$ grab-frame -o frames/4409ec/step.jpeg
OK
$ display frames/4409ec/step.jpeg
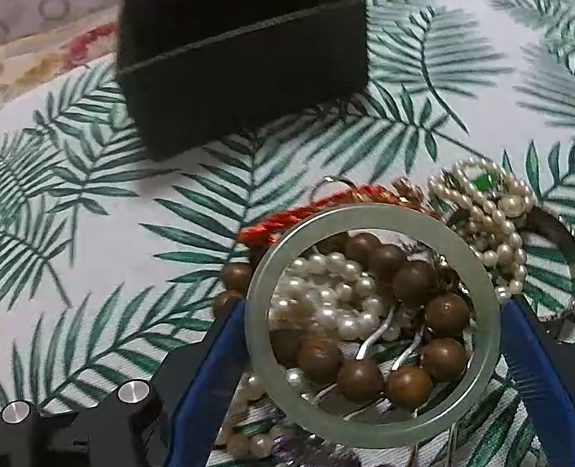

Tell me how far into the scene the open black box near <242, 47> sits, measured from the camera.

191mm

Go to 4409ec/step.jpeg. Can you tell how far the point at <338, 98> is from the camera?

231mm

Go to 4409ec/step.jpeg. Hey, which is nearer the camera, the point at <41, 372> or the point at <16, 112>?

The point at <41, 372>

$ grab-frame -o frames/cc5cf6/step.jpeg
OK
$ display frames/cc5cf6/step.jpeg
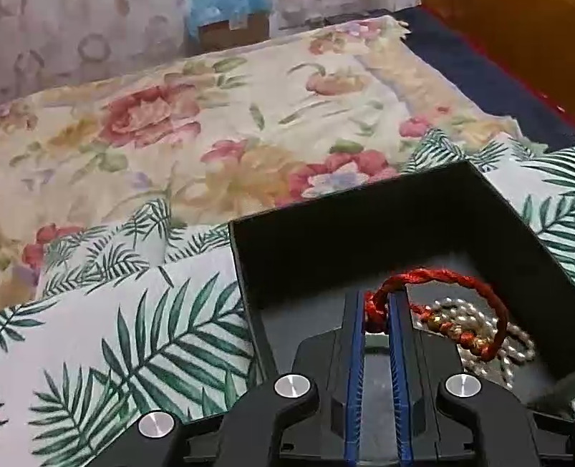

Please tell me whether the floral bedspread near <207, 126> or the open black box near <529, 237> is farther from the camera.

The floral bedspread

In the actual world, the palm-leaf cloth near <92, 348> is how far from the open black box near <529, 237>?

236mm

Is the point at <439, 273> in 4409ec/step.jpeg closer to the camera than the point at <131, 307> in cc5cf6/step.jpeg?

Yes

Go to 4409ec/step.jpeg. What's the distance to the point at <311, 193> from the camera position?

194mm

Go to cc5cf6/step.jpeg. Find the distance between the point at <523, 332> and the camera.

191mm

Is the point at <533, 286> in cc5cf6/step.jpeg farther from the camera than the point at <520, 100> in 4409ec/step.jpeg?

No

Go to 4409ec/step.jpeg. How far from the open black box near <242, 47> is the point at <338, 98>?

65mm

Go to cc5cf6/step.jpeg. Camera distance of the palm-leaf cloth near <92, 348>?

231mm

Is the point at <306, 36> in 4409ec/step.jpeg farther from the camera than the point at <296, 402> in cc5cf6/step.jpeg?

Yes

